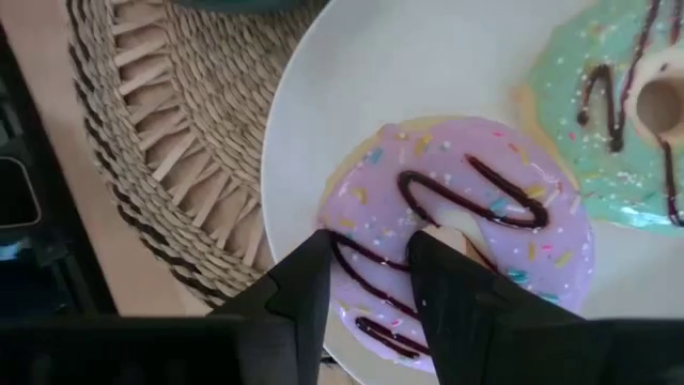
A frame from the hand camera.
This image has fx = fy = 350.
<question>In the wrist view, how should the gripper be shifted to sit in line with the icing at (623, 162)? Measure in centimeters.</question>
<answer>Right by 7.5 cm, then up by 2.7 cm.</answer>
<question>how much up/down does the arm need to go, in the gripper frame, to face the pink-iced donut straight on
Measure in centimeters.</question>
<answer>Up by 2.9 cm.</answer>
<question>Please report the left/right offset of the pink-iced donut from the gripper. Measure in centimeters.</question>
<answer>Right by 1.9 cm.</answer>
